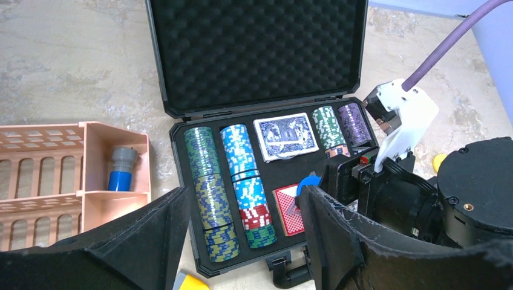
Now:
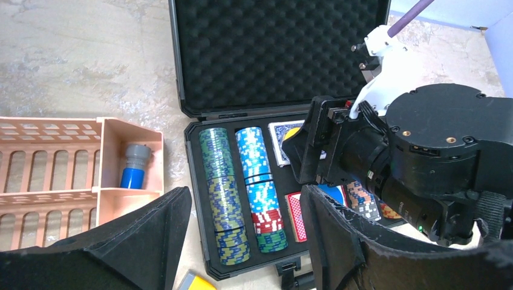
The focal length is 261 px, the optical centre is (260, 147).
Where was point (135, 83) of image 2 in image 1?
[119, 87]
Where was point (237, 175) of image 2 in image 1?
[223, 173]
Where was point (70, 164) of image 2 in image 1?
[57, 170]
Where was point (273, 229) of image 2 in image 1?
[261, 225]
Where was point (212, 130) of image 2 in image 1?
[196, 130]
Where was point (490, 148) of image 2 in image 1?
moved
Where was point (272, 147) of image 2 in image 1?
[258, 144]
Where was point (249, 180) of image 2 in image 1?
[235, 177]
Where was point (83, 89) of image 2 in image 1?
[67, 96]
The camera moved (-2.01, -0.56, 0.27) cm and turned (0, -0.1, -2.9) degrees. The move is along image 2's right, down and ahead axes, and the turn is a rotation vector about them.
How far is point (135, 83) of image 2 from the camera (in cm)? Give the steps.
Same point in image 1: (119, 87)
Lens distortion: small
Corrected for the turn = (119, 87) rotated by (0, 0.1, 2.9) degrees = (123, 80)
Disparity in x = 123 - 135 = -12 px
Pixels from centre = 123 - 260 = -137 px
Depth = (focal length × move right - pixels from centre × move ahead) / disparity = (261 × (-2.01) - (-137) × 0.27) / (-12) = (-524.61 - (-36.99)) / (-12) = -487.62 / (-12) = 40.6 cm
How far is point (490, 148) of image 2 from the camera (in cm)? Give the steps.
Same point in image 1: it moved, so can't triangulate
Estimated depth ≈ 13.4 cm
